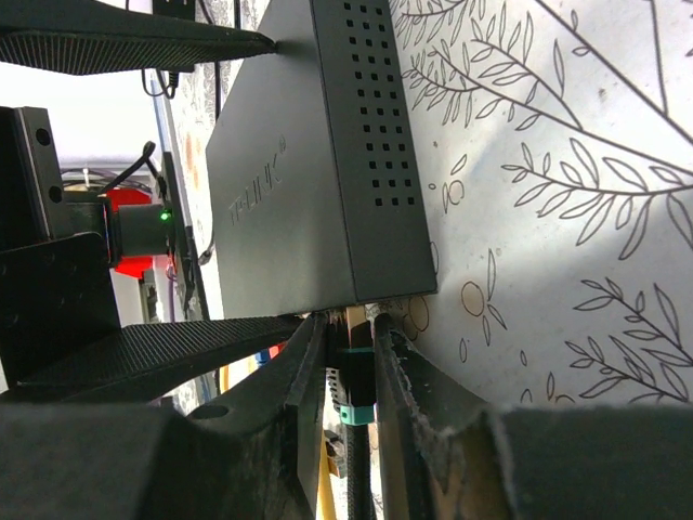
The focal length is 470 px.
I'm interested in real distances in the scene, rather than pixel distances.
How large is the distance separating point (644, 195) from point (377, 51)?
3.33 inches

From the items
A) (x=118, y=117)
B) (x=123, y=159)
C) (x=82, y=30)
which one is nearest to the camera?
(x=82, y=30)

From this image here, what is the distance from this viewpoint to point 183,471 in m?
0.03

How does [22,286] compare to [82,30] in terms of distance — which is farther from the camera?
[22,286]

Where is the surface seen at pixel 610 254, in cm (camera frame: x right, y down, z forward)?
(4.6, -0.1, 8.1)

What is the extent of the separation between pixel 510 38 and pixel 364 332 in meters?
0.09

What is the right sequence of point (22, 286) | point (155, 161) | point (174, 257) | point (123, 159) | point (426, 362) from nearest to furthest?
point (426, 362) < point (22, 286) < point (174, 257) < point (155, 161) < point (123, 159)

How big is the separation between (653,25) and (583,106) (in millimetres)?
16

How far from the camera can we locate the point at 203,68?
37.1cm

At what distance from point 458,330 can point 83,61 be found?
13.0 cm

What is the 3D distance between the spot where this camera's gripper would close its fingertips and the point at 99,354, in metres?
0.09

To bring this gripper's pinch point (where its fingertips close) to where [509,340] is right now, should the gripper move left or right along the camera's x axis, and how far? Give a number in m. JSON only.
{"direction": "right", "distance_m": 0.035}

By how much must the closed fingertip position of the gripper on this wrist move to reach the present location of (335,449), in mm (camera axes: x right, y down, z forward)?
(-7, 61, 50)

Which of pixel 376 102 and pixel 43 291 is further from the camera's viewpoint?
pixel 43 291

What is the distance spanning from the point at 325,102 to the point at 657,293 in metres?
0.09

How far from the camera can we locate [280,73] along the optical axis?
149mm

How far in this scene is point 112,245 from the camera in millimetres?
537

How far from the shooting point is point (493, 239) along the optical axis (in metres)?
0.11

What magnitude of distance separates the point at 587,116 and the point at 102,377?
0.14 metres

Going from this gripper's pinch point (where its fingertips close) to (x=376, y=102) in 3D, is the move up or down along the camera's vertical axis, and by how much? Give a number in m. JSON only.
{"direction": "up", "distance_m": 0.063}

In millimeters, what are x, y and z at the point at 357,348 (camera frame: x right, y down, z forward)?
(3, 26, 138)

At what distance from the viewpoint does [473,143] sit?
0.11 m

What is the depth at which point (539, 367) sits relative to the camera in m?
0.10

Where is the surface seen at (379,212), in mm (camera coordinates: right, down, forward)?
(9, -12, 123)

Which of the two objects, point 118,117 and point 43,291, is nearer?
point 43,291

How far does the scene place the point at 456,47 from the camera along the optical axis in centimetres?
11.1

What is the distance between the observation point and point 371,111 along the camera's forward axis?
0.13 metres
